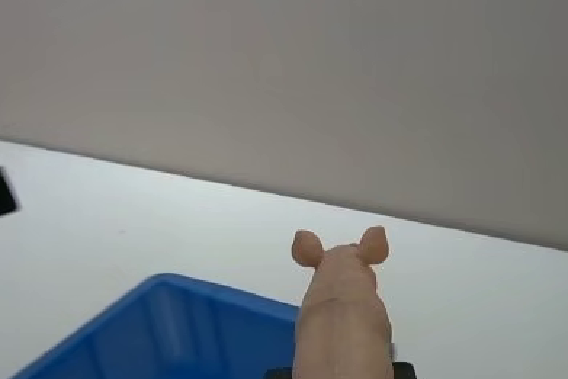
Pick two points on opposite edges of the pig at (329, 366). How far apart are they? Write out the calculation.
Physical span ~ 2.6 cm
Edges: (294, 368), (391, 364)
Span in pixels = sqrt((391 - 294)**2 + (368 - 364)**2) = 97 px
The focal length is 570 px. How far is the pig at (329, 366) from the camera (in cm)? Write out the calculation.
Depth = focal length * physical span / span in pixels = 570 * 2.6 / 97 = 15.3 cm
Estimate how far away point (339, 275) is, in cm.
17.0
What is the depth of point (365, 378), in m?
0.143
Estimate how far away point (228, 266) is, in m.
0.523
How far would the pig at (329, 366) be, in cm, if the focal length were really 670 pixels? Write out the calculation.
Depth = focal length * physical span / span in pixels = 670 * 2.6 / 97 = 18.0 cm
